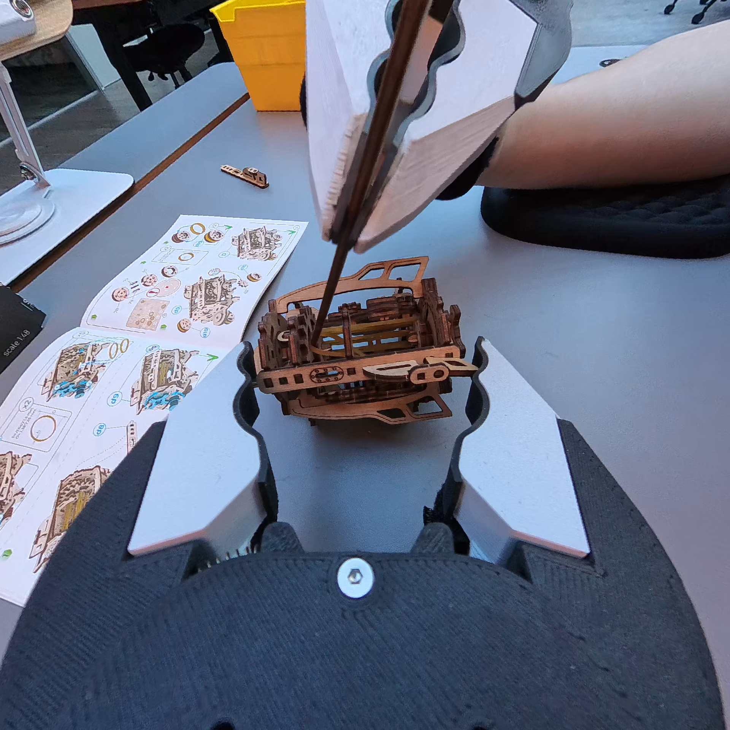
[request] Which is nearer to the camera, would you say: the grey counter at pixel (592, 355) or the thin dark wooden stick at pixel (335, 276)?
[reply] In this photo, of the grey counter at pixel (592, 355) and the thin dark wooden stick at pixel (335, 276), the one closer to the camera is the thin dark wooden stick.
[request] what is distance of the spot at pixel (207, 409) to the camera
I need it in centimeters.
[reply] From the lens, the spot at pixel (207, 409) is about 9.0 centimetres away.
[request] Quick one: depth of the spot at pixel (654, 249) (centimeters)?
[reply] In camera coordinates, the spot at pixel (654, 249) has a depth of 21.9 centimetres.
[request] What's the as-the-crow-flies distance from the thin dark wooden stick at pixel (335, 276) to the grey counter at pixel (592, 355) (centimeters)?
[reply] The actual distance between the thin dark wooden stick at pixel (335, 276) and the grey counter at pixel (592, 355) is close to 17.5 centimetres.
